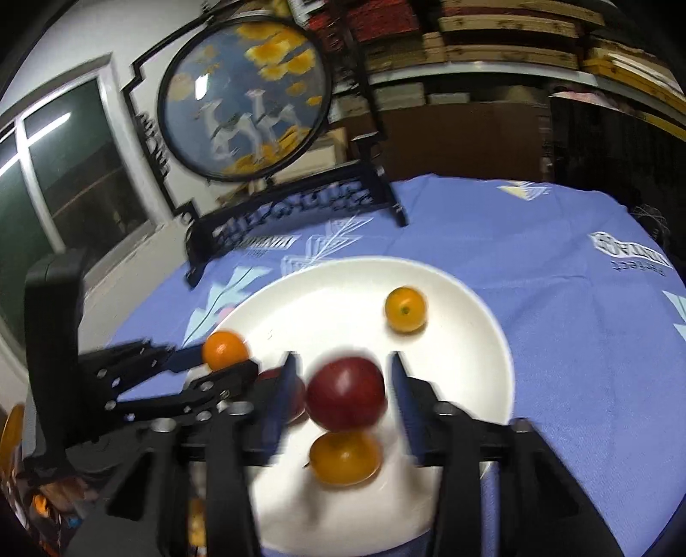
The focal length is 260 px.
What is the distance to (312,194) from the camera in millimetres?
414

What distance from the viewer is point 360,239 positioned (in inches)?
14.57

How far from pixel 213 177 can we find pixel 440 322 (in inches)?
16.06

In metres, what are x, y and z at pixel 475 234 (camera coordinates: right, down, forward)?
(0.166, -0.073, 0.302)

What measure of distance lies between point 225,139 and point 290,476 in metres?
0.445

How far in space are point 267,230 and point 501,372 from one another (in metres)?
0.424

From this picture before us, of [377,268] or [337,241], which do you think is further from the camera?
[337,241]

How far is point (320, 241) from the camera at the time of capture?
0.400m

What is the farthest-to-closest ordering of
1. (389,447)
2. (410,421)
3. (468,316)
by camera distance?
1. (468,316)
2. (389,447)
3. (410,421)

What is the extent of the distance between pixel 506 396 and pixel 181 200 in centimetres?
147.0

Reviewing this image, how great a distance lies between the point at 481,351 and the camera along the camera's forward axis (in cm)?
16.1

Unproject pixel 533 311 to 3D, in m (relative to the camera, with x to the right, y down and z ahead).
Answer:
(0.165, 0.017, 0.189)

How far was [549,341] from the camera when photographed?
16.2 centimetres

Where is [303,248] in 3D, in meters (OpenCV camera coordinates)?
(-0.063, -0.066, 0.396)

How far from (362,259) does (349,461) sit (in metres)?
0.189

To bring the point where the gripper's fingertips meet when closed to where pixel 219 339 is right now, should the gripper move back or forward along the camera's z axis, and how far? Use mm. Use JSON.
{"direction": "forward", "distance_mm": 38}

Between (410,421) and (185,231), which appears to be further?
(185,231)

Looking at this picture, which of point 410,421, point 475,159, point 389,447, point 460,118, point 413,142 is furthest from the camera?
point 413,142

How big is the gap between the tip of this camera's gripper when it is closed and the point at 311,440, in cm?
7.8

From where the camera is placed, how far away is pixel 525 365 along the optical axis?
15.8 centimetres

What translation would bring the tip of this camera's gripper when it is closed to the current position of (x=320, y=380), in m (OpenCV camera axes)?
(-0.010, -0.002, -0.032)

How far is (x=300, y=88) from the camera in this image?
30.2cm

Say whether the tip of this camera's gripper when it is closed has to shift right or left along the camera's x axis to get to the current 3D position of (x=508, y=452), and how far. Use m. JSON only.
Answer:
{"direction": "right", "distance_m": 0.047}

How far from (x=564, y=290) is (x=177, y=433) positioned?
0.293 m

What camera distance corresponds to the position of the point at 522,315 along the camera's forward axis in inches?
7.50

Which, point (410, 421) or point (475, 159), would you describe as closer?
point (410, 421)

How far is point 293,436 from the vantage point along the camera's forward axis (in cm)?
16.7
